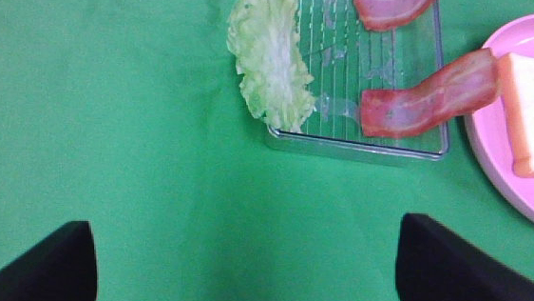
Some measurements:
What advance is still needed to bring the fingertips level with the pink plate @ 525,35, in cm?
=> Looks like 32.8 cm.
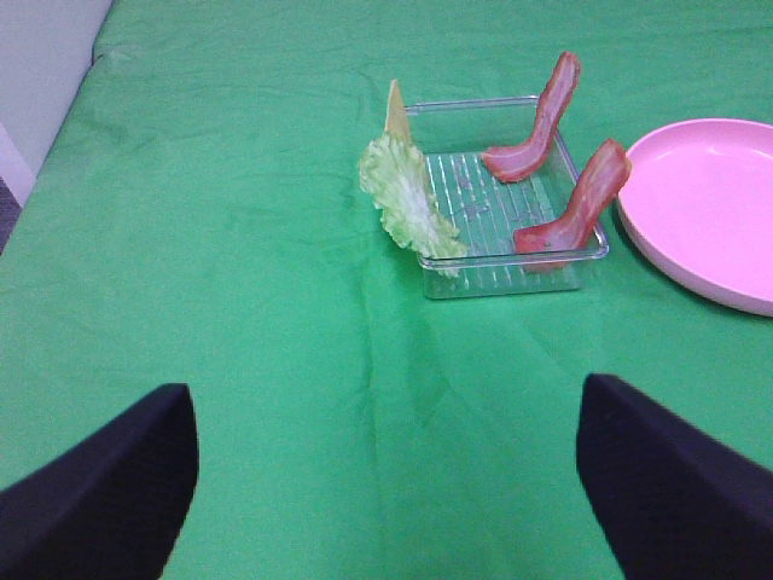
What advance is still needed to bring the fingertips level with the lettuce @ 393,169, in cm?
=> Looks like 33.2 cm.
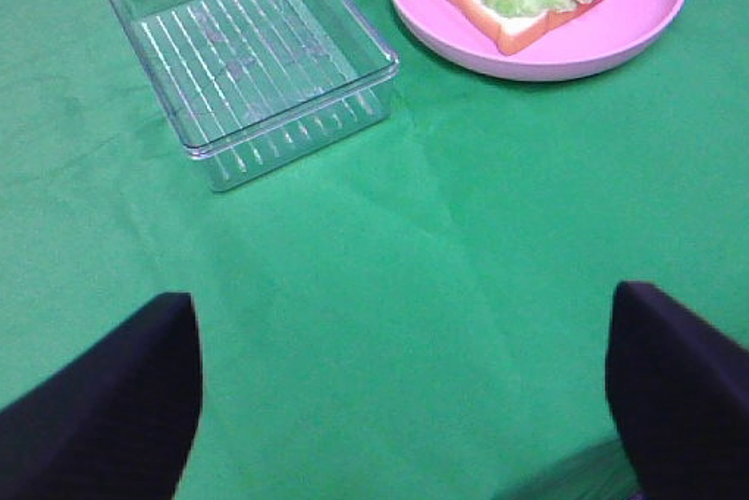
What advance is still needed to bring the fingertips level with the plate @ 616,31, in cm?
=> Looks like 39.1 cm.
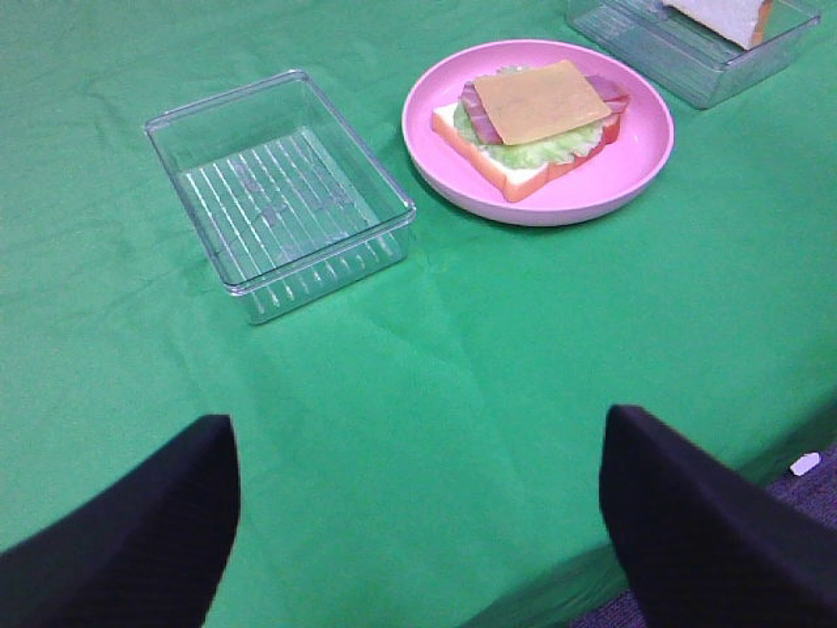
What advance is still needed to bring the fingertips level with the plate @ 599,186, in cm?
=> Looks like 38.7 cm.
